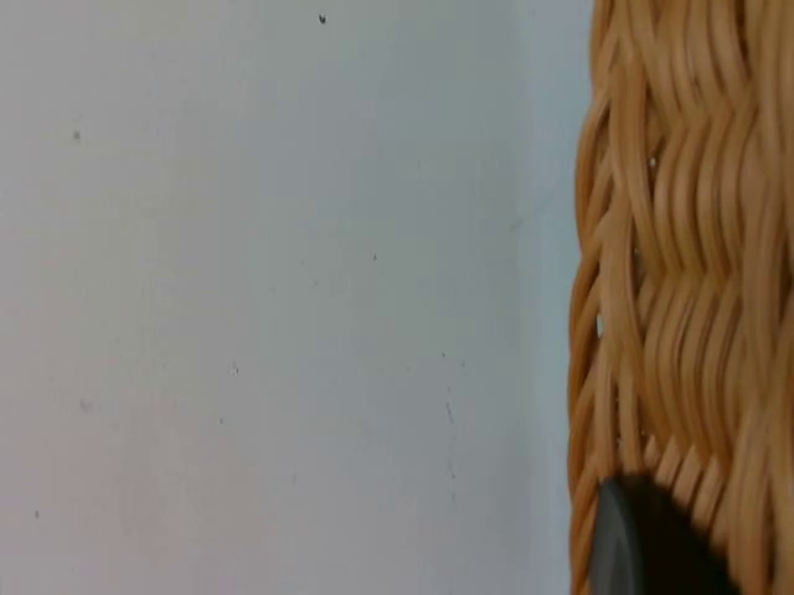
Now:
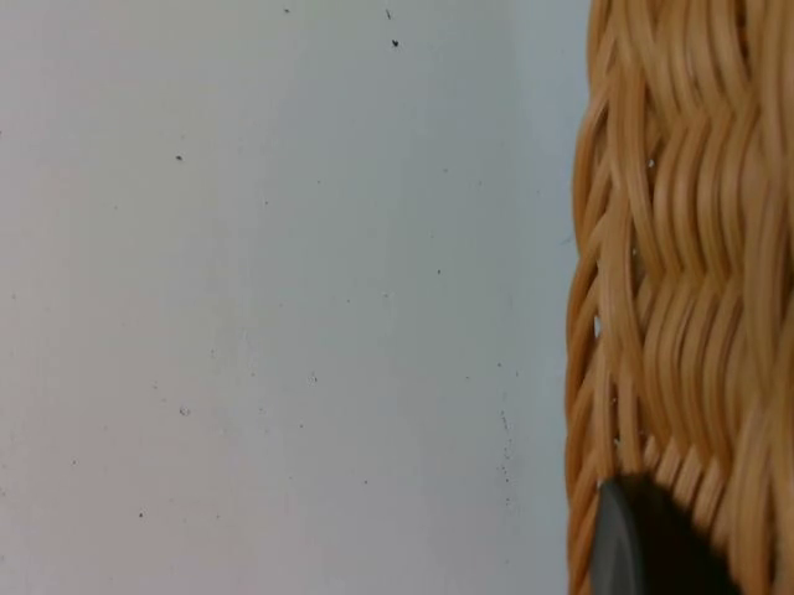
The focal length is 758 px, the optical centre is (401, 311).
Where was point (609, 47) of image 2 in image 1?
moved
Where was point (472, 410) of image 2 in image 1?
[418, 396]
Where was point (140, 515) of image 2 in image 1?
[38, 510]
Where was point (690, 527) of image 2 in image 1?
on the gripper
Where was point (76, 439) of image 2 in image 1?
out of view
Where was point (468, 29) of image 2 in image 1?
out of view
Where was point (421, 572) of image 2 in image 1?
[360, 570]
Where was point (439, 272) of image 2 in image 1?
[382, 246]
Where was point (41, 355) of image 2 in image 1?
out of view
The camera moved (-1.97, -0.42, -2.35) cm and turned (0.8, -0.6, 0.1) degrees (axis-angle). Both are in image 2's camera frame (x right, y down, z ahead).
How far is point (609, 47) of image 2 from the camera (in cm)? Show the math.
Same point in image 1: it moved, so can't triangulate
Depth by eye ≈ 11.8 cm
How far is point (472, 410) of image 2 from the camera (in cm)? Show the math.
Same point in image 1: (418, 396)
Lens distortion: small
With the camera's turn undone = (418, 396) rotated by (-0.8, 0.6, -0.1) degrees = (426, 407)
Parallax in x = 426 - 472 = -46 px
Pixels from centre = 426 - 401 = 25 px
Depth = (focal length × move right - pixels from centre × move ahead) / parallax = (758 × (-1.97) - 25 × (-2.35)) / (-46) = (-1493.26 - (-58.75)) / (-46) = -1434.51 / (-46) = 31.2 cm
